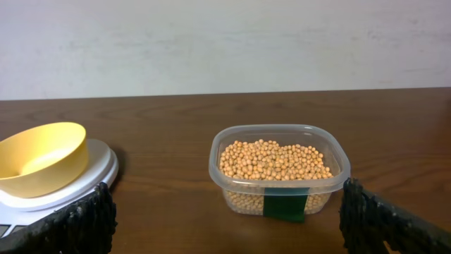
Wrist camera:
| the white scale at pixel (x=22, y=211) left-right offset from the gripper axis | Left 9.6 inches |
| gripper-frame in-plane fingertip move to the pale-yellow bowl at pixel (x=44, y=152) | Left 10.5 inches; down 4.1 inches |
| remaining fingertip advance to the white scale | 5.2 inches |
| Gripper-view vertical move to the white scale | Down |
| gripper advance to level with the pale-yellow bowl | 8.5 inches |
